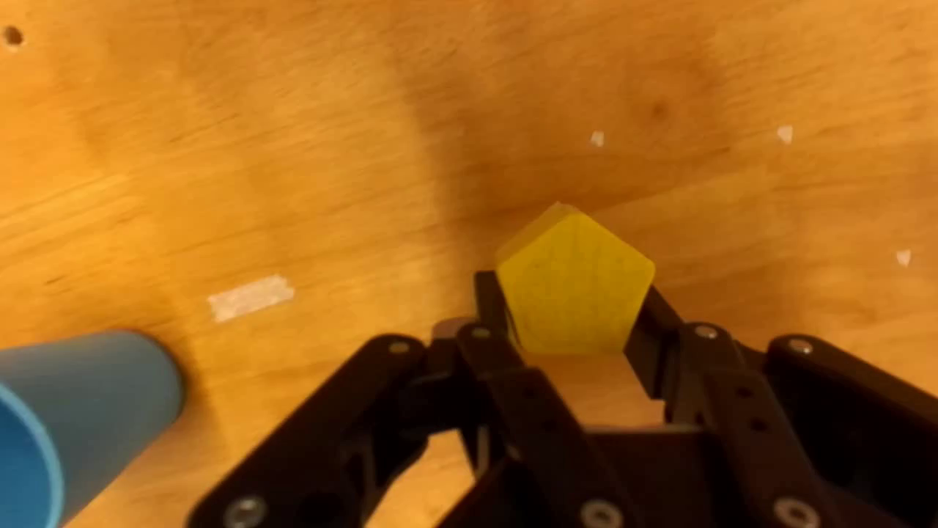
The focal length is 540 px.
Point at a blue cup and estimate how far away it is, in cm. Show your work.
Position in the image: (94, 380)
Edge pixels: (92, 334), (92, 499)
Size in pixels = 499 - 334 = 165 px
Actual size: about 6.7 cm
Distance from the camera = focal length * actual size / size in pixels = 540 * 6.7 / 165 = 21.9 cm
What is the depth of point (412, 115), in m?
0.226
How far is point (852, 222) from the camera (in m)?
0.212
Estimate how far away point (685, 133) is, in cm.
21.5
